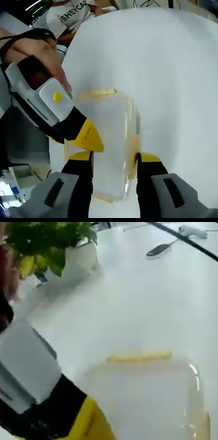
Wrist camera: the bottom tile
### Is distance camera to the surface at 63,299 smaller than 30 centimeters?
No

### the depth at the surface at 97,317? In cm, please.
41.1 centimeters

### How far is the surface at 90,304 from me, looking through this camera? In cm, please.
47.3 centimeters

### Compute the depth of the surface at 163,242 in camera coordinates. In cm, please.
71.7 centimeters

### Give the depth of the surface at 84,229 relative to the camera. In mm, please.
542 millimeters

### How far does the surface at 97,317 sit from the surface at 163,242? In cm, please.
50.6 centimeters

